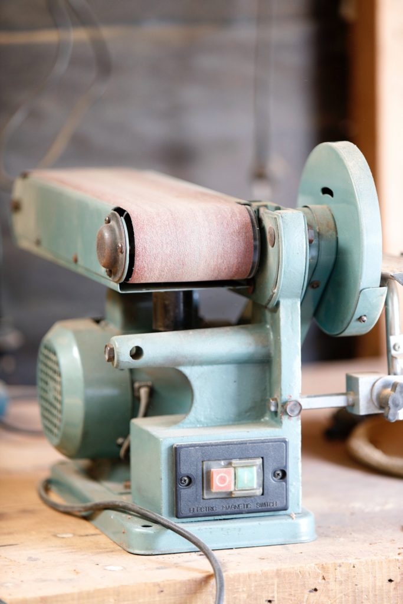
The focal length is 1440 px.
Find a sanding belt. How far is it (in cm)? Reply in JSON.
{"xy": [173, 225], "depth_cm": 125.4}
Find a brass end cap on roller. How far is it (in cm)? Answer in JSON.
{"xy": [112, 247], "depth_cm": 125.4}
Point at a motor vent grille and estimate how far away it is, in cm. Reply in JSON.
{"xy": [49, 393], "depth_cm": 144.4}
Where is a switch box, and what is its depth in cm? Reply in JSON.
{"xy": [231, 477], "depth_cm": 127.4}
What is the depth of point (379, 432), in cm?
162.9
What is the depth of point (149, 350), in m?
1.26
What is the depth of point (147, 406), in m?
1.39
